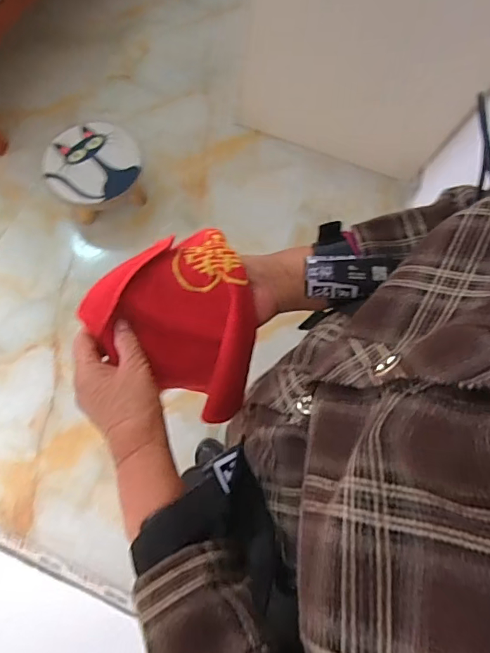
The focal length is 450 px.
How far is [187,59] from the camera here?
147.5cm

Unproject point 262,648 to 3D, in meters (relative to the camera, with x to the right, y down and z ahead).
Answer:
(0.008, 0.160, 0.287)

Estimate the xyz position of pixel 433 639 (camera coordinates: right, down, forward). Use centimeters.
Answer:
(5.4, 8.5, 15.9)

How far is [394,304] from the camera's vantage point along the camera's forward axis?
9.34 inches

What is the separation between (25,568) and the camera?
103.7cm

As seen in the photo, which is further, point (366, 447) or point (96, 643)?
point (96, 643)

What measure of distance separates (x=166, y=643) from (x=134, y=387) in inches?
5.64

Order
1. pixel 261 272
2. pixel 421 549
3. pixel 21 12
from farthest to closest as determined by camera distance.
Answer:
pixel 21 12, pixel 261 272, pixel 421 549

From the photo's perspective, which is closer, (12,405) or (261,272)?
(261,272)

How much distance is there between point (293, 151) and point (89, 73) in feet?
2.428

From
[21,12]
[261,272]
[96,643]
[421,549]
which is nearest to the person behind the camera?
[421,549]

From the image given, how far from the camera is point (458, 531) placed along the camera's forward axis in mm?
169

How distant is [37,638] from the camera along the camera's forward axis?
38.22 inches

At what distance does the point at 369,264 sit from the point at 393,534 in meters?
0.210

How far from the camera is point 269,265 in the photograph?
39.8cm

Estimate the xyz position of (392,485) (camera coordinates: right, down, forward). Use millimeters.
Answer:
(52, 52, 183)

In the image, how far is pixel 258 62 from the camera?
157.0 cm

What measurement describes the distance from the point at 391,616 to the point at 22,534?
1.142 m

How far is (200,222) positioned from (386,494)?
1262 mm

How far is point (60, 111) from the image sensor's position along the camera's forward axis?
1.307 meters

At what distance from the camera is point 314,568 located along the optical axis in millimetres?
192

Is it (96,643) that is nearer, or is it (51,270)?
(96,643)

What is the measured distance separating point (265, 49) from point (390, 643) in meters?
1.793
